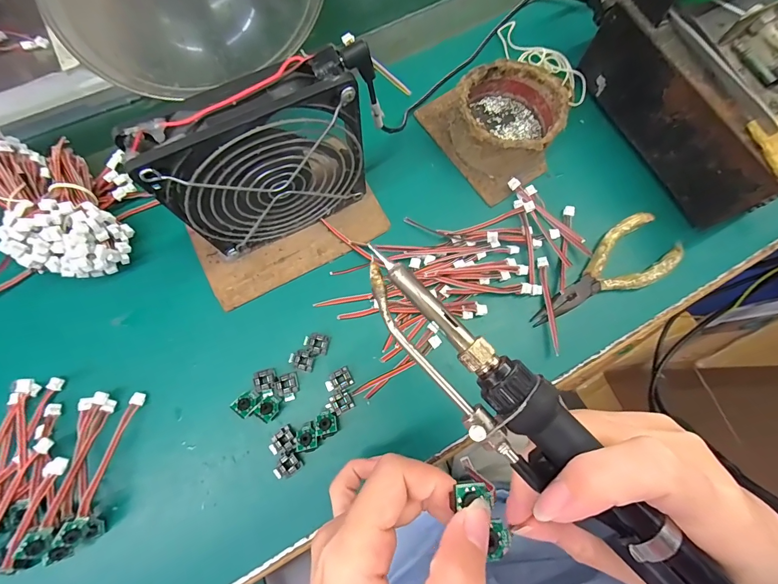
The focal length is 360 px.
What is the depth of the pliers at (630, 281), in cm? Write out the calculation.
Opposite edges: (532, 324), (681, 246)
Physical size across the view ~ 13.1 cm
Size in the image = sqrt((681 - 532)**2 + (324 - 246)**2) = 168 px
Depth = focal length * physical size / size in the image = 360 * 13.1 / 168 = 28.1 cm
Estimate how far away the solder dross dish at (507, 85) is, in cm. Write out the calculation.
Opposite edges: (460, 105), (569, 105)
Physical size across the view ~ 8.9 cm
Size in the image = 569 - 460 = 109 px
Depth = focal length * physical size / size in the image = 360 * 8.9 / 109 = 29.4 cm
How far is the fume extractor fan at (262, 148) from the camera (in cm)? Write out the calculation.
Opposite edges: (124, 169), (374, 69)
Physical size across the view ~ 17.2 cm
Size in the image = sqrt((374 - 124)**2 + (169 - 69)**2) = 269 px
Depth = focal length * physical size / size in the image = 360 * 17.2 / 269 = 23.0 cm
